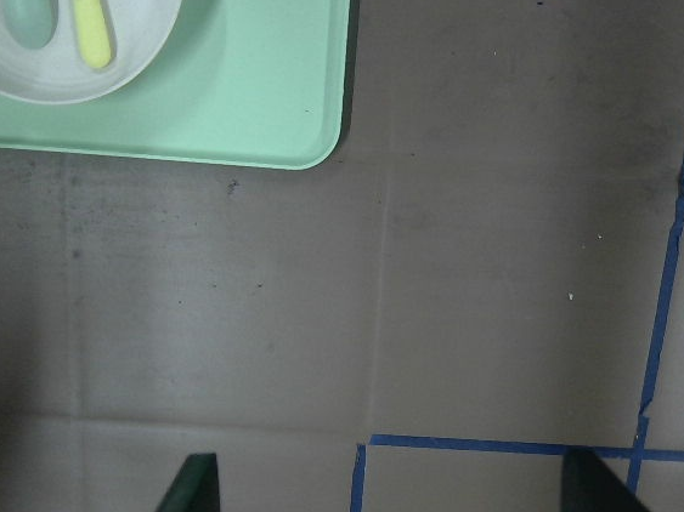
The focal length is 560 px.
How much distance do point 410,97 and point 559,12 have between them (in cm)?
12.6

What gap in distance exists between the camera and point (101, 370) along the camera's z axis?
473 mm

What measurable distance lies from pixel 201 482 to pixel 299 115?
341 millimetres

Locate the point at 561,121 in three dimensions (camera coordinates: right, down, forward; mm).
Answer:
(169, -103, 429)

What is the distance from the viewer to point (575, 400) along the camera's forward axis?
0.47 meters

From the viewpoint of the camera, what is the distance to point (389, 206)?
1.454 ft

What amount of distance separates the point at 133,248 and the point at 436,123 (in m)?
0.26

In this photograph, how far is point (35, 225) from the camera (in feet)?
1.48

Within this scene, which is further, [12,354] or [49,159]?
[12,354]

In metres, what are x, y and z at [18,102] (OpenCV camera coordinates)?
(-0.247, -0.118, 0.432)

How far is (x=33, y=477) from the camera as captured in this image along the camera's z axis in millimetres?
493

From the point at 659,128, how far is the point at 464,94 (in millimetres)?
153

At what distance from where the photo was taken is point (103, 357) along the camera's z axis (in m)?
0.47

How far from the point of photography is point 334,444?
0.48 m

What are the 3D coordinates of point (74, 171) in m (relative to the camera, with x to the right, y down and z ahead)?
(-0.209, -0.066, 0.443)

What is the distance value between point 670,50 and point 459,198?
0.19 meters

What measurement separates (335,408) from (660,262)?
291 mm

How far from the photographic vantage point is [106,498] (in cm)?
49.5

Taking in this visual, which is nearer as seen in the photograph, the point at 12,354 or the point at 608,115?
the point at 608,115

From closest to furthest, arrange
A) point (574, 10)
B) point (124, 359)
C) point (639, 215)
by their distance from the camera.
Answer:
point (574, 10) < point (639, 215) < point (124, 359)

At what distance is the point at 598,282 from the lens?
45.2 cm

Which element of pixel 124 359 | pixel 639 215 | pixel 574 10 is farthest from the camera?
pixel 124 359

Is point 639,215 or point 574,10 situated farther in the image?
point 639,215
